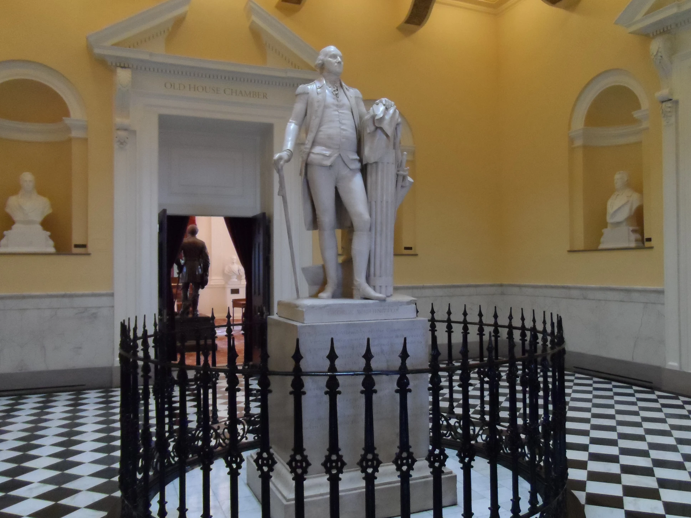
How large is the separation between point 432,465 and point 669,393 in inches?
204

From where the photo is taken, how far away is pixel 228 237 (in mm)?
16027

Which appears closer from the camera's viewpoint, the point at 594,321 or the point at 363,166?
the point at 363,166

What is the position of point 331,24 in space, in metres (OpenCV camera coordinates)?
(-0.21, -3.53, 8.77)

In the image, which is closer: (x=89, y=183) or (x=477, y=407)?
(x=477, y=407)

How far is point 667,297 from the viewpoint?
264 inches

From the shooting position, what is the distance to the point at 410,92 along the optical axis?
30.2 ft

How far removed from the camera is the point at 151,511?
355cm

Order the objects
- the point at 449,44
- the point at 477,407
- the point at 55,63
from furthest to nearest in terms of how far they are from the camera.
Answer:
the point at 449,44 > the point at 55,63 > the point at 477,407

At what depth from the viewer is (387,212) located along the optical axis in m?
3.92

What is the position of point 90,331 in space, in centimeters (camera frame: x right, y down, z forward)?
(-319, 90, 743)

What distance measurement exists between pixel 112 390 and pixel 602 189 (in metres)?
7.25

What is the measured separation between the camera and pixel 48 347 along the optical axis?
728 cm

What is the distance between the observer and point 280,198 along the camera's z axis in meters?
8.25

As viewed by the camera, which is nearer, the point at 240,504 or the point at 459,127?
the point at 240,504

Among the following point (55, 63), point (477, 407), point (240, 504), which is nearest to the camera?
point (240, 504)

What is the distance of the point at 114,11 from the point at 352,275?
18.9 feet

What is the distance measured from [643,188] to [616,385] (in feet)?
8.70

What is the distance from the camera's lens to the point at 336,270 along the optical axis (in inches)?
157

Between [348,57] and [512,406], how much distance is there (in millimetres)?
7006

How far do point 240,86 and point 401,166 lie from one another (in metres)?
4.81

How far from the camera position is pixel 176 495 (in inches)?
150

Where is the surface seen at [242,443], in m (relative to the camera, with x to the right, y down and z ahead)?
(-0.83, 1.48, 4.75)
